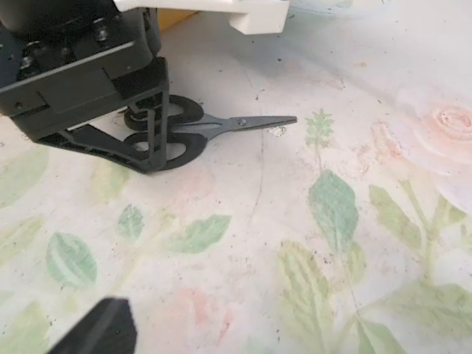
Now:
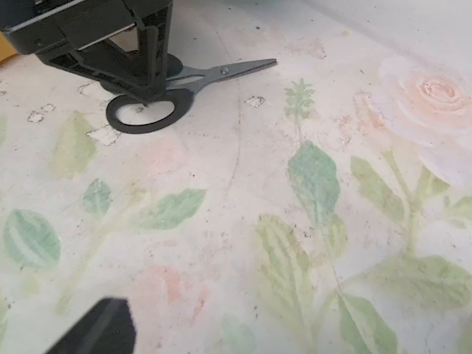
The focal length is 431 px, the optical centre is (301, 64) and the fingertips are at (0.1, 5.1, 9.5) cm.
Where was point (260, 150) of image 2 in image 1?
[282, 178]
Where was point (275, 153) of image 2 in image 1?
[296, 181]
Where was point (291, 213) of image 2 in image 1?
[311, 239]
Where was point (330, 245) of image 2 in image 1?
[349, 272]
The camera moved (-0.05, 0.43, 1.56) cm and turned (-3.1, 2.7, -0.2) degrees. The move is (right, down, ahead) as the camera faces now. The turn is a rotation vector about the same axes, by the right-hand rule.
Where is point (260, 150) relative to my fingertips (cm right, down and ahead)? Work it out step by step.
Match in image 1: (282, 178)
Lens distortion: small
With the camera's turn undone = (282, 178) rotated by (3.1, -2.7, 0.2) degrees = (262, 154)
Parallax in y = 154 − 150 = 4 px, too small to triangulate
Depth by eye ≈ 27.0 cm
Right of the camera ≈ -2.5 cm
Down from the camera ≈ 5.0 cm
From the fingertips = (right, down, depth) − fingertips = (-2.5, 5.0, 27.0) − (0.1, 5.1, 9.5) = (-2.6, -0.1, 17.5) cm
Between the fingers? no
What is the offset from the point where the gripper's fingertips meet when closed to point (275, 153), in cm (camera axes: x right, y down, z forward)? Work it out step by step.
Match in image 1: (296, 181)
Lens distortion: small
With the camera's turn undone = (296, 181) rotated by (3.1, -2.7, 0.2) degrees = (275, 156)
Parallax in y = 156 − 153 = 3 px, too small to triangulate
Depth by eye ≈ 27.0 cm
Right of the camera ≈ -1.6 cm
Down from the camera ≈ 5.2 cm
From the fingertips = (right, down, depth) − fingertips = (-1.6, 5.2, 27.0) − (0.1, 5.1, 9.5) = (-1.7, 0.1, 17.5) cm
Between the fingers? no
